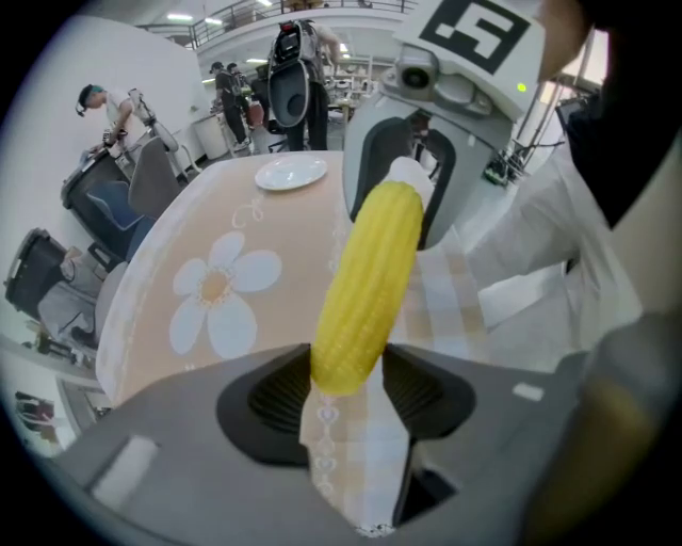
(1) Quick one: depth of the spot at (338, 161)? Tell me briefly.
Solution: That's 33.5 centimetres.
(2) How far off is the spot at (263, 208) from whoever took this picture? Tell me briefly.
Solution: Maybe 24.5 centimetres.
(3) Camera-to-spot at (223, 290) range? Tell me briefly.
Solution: 16.8 centimetres.
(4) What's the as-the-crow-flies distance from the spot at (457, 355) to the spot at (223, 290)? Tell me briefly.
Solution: approx 27.2 centimetres
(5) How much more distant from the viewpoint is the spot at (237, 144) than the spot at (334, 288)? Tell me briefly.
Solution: Estimated 213.3 centimetres.
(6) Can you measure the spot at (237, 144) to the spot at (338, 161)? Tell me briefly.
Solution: roughly 336.6 centimetres
